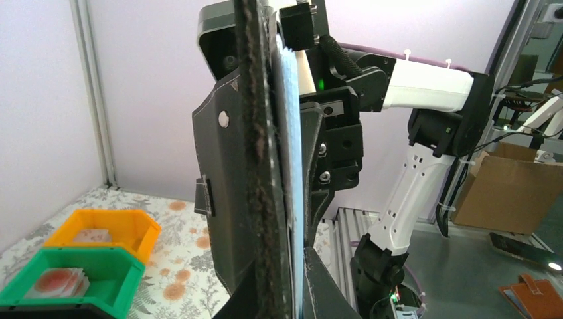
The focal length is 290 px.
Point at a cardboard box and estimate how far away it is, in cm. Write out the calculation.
Position in the image: (514, 193)
Opposite edges: (498, 230), (527, 148)
Size in pixels = sqrt((527 - 498)**2 + (230 - 148)**2) = 87 px
Real size ~ 25.2 cm
Distance = focal length * real size / size in pixels = 290 * 25.2 / 87 = 84.0 cm
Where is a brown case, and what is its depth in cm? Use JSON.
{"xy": [534, 297], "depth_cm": 59.8}
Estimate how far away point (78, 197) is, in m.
0.793
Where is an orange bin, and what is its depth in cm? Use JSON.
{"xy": [109, 226], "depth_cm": 65.2}
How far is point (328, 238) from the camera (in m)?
0.752
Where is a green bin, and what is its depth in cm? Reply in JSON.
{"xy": [80, 272], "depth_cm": 53.1}
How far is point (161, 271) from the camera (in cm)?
60.3
